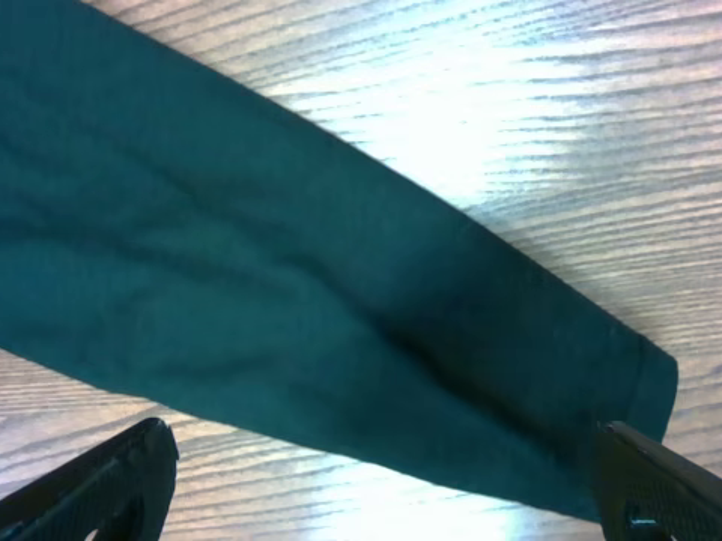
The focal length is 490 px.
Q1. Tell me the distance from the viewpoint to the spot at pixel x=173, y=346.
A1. 11.0 inches

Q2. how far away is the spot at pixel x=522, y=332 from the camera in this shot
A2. 9.6 inches

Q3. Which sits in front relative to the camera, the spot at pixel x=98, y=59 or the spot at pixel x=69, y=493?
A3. The spot at pixel x=69, y=493

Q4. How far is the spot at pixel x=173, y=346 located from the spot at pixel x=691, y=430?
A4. 10.9 inches

